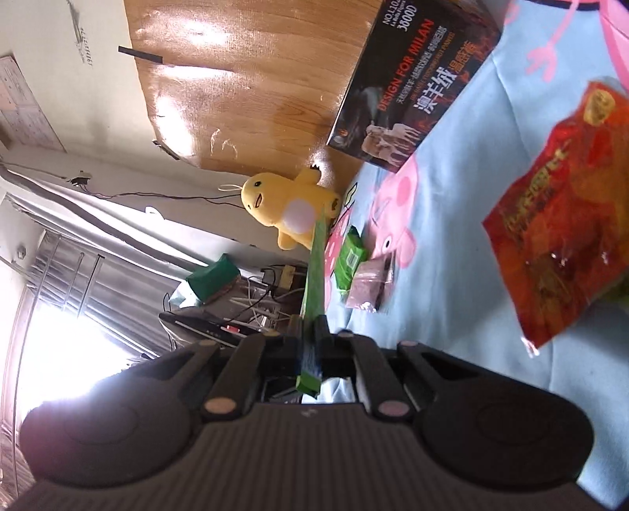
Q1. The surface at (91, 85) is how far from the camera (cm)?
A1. It's 52.0 centimeters away.

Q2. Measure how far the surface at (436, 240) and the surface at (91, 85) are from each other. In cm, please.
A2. Roughly 85.4 centimeters in a straight line.

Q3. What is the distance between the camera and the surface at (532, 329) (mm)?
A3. 78 millimeters.

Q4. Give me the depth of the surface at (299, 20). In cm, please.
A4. It's roughly 35.3 centimeters from the lens.

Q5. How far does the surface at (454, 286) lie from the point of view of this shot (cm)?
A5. Approximately 14.1 centimeters.

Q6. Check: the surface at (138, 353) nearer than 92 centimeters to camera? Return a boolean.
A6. False

